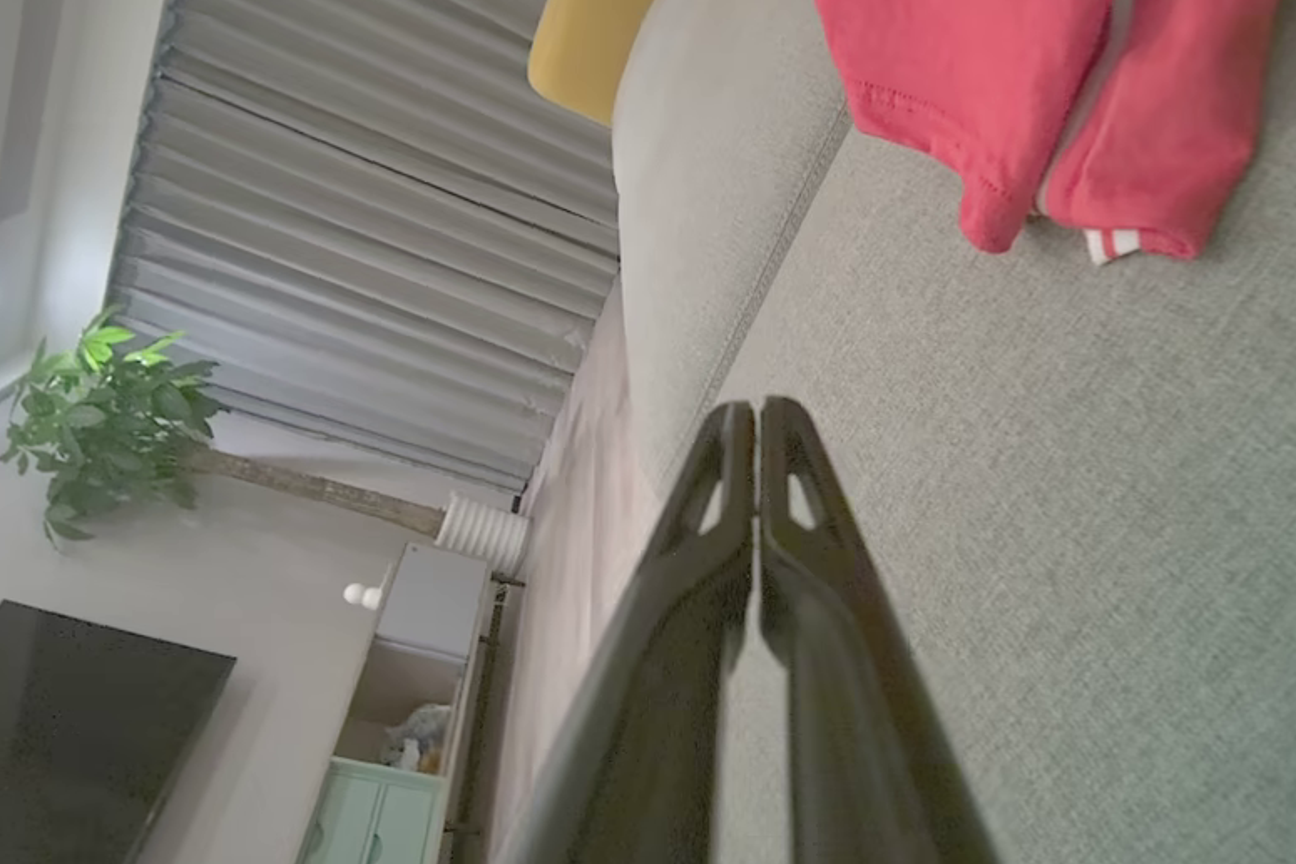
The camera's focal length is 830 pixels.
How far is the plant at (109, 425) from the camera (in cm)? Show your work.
Real size ≈ 78.5 cm
Edges: (74, 539), (138, 335)
Apparent size = √((138 - 74)² + (539 - 335)²) = 214 px
Distance from the camera = focal length × real size / apparent size = 830 × 78.5 / 214 = 304.5 cm
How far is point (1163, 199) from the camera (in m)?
0.170
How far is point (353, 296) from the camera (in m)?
3.806
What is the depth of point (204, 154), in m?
3.467
